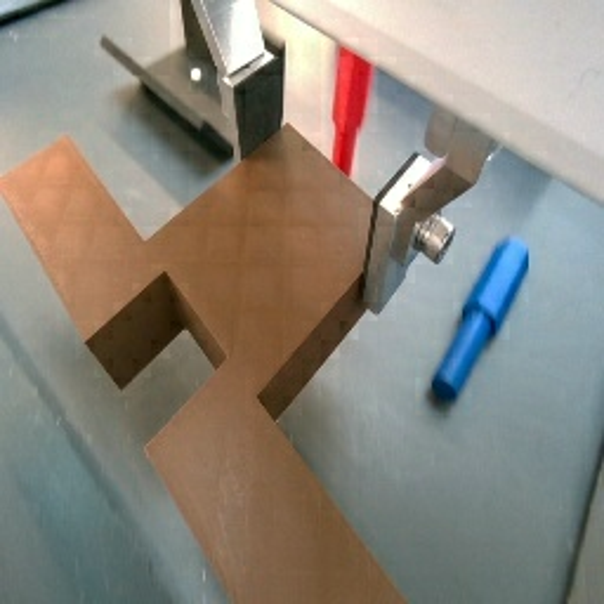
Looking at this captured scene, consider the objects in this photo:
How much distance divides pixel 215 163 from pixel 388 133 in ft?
0.485

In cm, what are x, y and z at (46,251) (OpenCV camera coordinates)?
(-9.1, -1.4, 13.3)

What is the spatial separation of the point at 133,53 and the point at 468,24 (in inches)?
14.62

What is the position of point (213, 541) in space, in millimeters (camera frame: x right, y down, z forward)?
(-21, 47, 95)

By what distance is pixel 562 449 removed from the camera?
0.643ft

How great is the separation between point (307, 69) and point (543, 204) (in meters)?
0.225

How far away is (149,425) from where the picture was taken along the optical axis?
189 mm

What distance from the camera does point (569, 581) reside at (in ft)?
0.551

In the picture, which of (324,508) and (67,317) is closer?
(324,508)

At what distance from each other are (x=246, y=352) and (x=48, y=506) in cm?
10.5

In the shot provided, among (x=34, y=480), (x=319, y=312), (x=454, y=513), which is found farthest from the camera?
(x=454, y=513)

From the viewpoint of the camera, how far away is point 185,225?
0.140 metres

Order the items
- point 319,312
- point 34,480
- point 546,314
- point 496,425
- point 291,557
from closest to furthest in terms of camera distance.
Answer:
point 291,557
point 319,312
point 34,480
point 496,425
point 546,314

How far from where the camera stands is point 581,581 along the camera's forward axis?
0.527 ft

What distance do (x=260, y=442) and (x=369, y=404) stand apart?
10.9 cm

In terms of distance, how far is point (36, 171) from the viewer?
5.91 inches

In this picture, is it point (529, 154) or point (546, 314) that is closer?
point (529, 154)

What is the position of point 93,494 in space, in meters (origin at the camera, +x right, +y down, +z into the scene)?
(-0.090, 0.065, 0.163)

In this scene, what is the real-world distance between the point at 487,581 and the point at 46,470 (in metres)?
0.200

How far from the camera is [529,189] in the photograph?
0.963ft

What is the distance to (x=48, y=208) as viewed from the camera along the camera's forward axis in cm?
14.2

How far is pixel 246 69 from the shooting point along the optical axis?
0.139m

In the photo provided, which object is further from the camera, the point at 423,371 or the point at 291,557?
the point at 423,371
